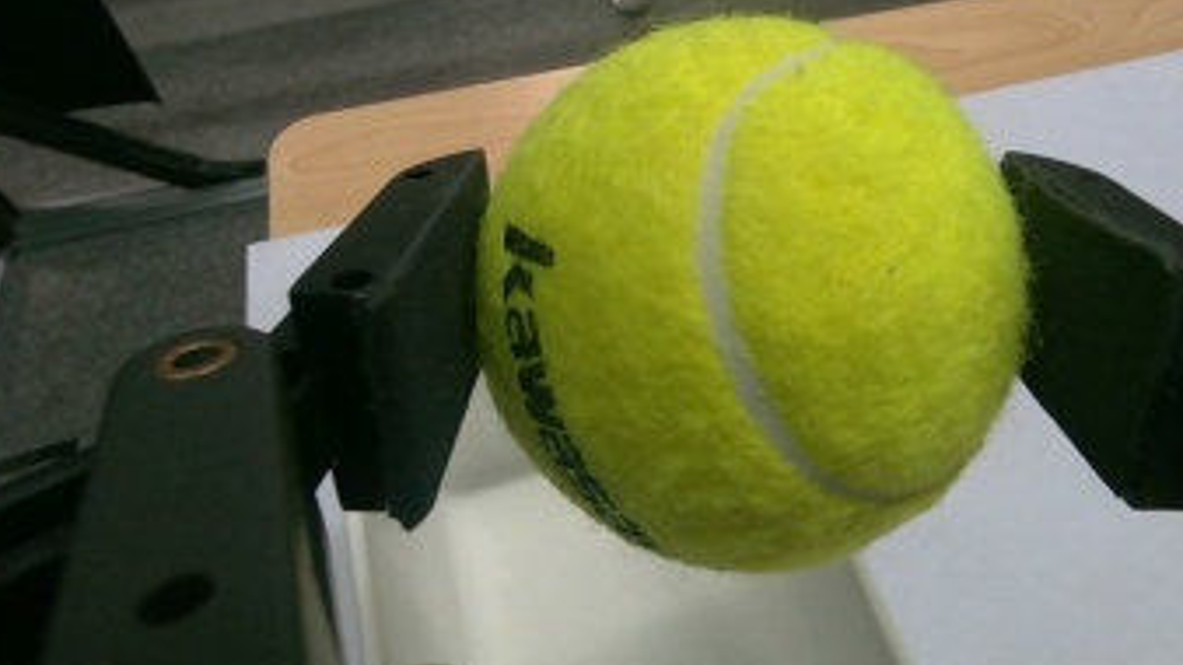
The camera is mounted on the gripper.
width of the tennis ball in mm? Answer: Somewhere near 66 millimeters.
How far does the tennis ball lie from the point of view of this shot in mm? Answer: 75 millimeters.
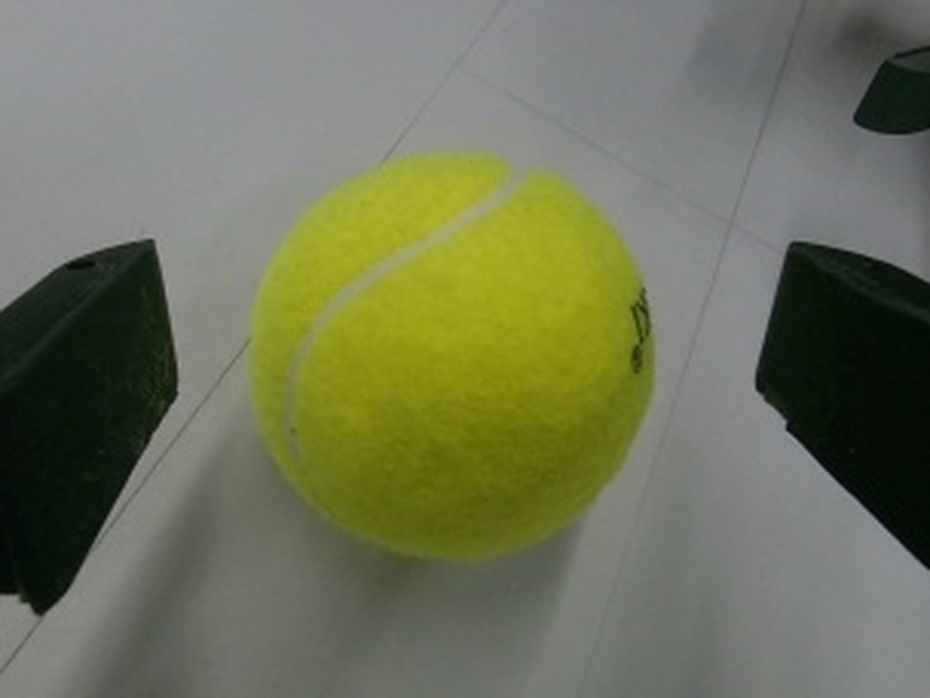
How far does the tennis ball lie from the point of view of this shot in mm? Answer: 81 millimeters.
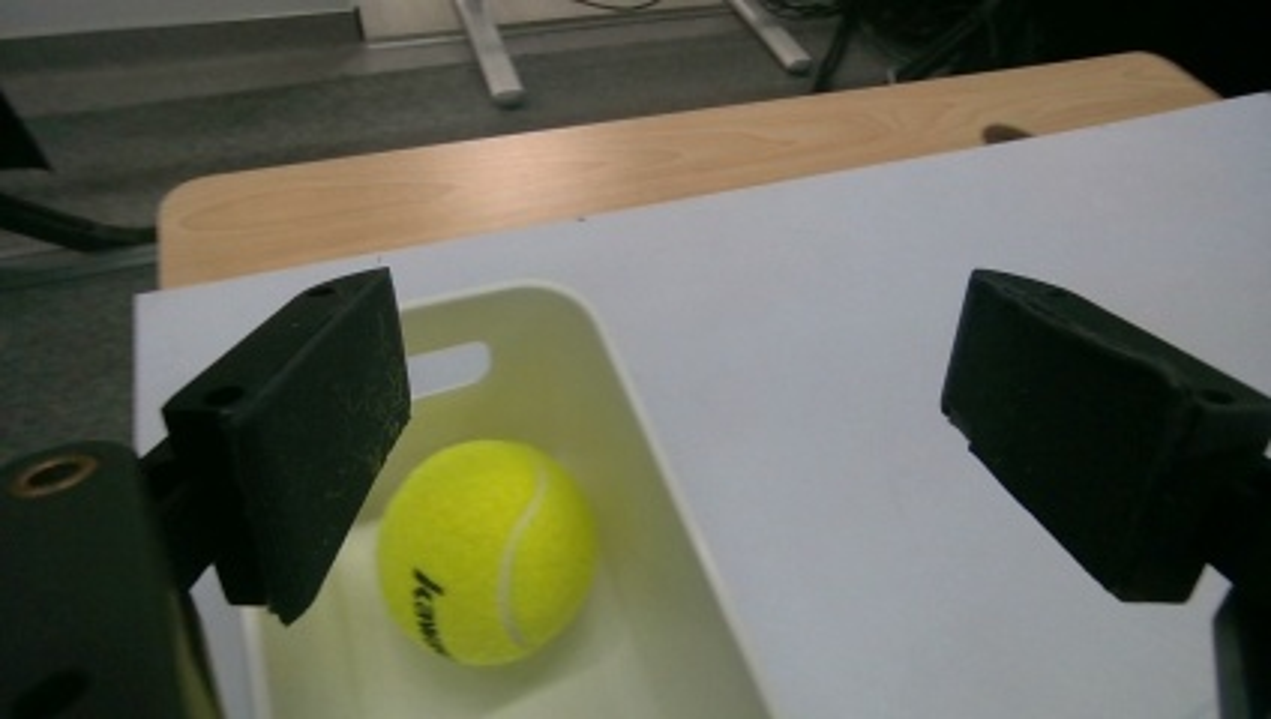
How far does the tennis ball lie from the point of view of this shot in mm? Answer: 176 millimeters.
